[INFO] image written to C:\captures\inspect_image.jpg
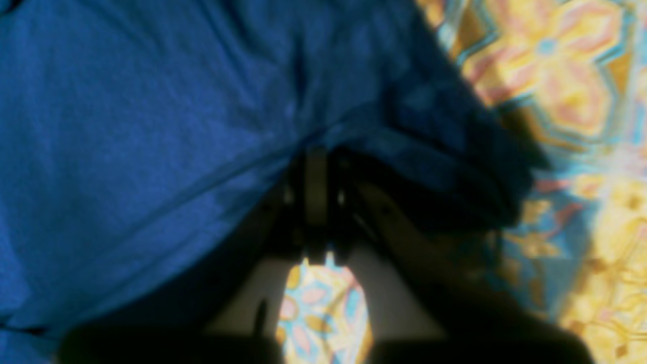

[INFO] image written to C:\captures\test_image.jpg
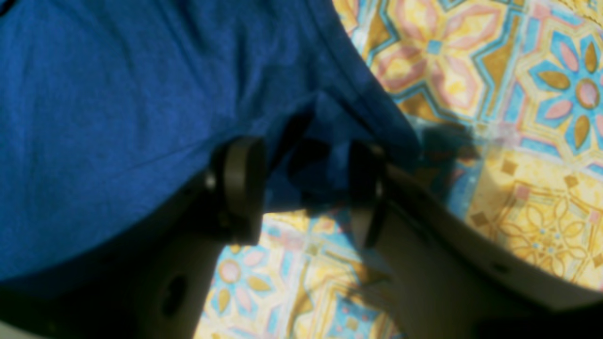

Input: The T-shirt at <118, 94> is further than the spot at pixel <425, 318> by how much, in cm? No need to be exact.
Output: 13 centimeters behind.
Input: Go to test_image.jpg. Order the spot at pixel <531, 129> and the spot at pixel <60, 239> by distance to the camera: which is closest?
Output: The nearer one is the spot at pixel <531, 129>.
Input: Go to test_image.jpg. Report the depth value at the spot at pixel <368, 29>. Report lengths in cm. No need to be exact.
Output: Estimated at 16 centimeters.
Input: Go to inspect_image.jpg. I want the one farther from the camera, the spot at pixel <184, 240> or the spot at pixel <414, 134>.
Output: The spot at pixel <184, 240>, it's more distant.
